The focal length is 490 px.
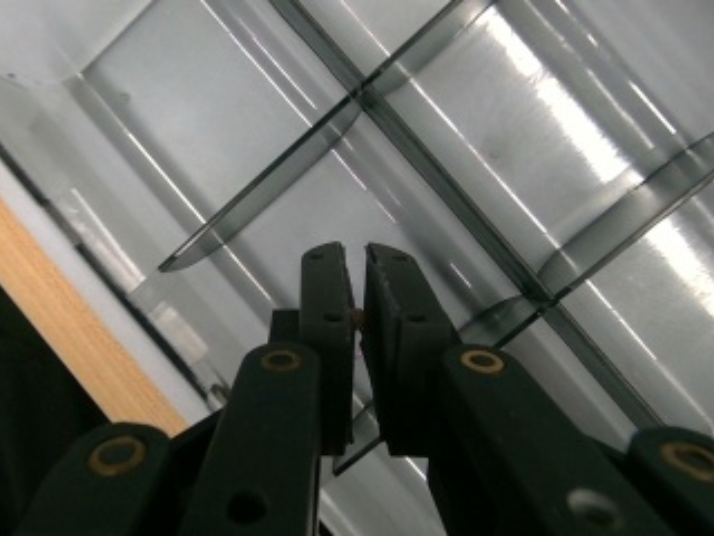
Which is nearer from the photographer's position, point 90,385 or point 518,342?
point 518,342

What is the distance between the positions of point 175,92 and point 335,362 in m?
0.09

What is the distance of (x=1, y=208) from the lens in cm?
14.4

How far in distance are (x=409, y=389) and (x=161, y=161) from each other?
0.295 ft

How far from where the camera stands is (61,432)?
19.5 cm

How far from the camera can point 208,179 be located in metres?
0.12

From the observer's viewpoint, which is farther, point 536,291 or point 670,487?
point 536,291

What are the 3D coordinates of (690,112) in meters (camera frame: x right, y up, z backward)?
(0.078, 0.037, -0.121)

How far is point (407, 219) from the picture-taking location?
0.12 meters

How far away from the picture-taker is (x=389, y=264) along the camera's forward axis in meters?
0.09

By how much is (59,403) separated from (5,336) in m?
0.04

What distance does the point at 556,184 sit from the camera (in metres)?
0.12

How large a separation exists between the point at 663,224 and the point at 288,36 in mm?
103

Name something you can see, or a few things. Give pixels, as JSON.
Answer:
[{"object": "dividers", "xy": [367, 106]}]

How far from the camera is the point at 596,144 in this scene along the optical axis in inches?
4.81

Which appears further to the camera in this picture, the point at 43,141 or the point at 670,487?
the point at 43,141

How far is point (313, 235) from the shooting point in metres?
0.12

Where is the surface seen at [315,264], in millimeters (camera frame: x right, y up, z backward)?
(-8, 1, -89)
